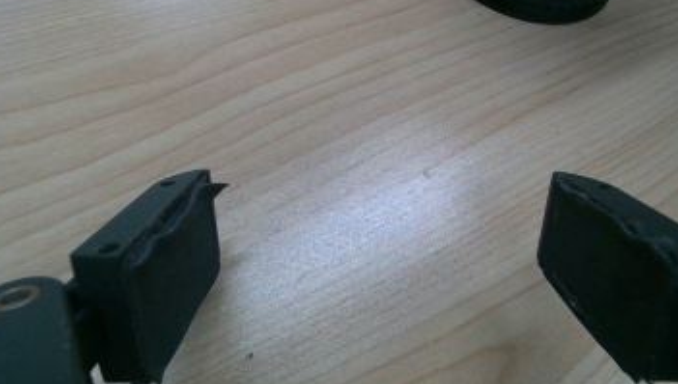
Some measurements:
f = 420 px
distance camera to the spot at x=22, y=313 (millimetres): 62
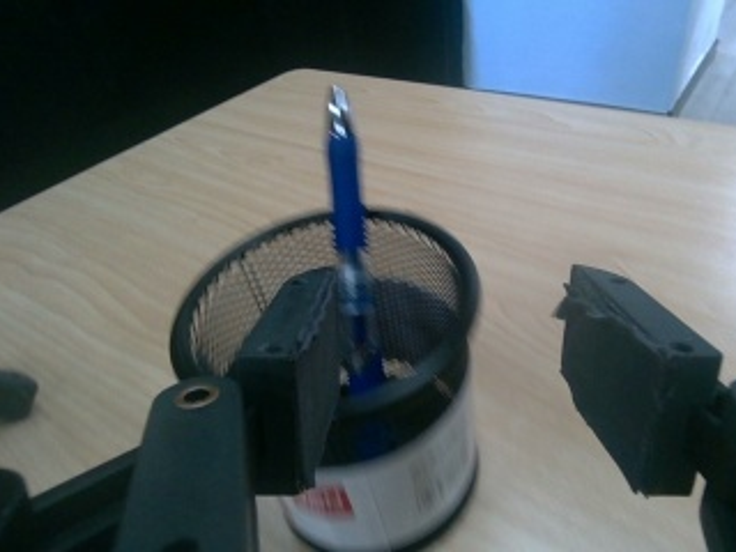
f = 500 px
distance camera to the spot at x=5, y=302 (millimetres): 351
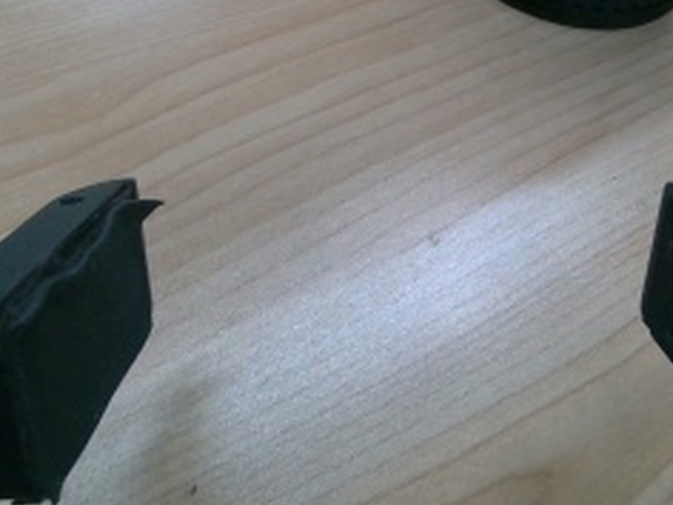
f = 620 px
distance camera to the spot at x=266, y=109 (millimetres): 163
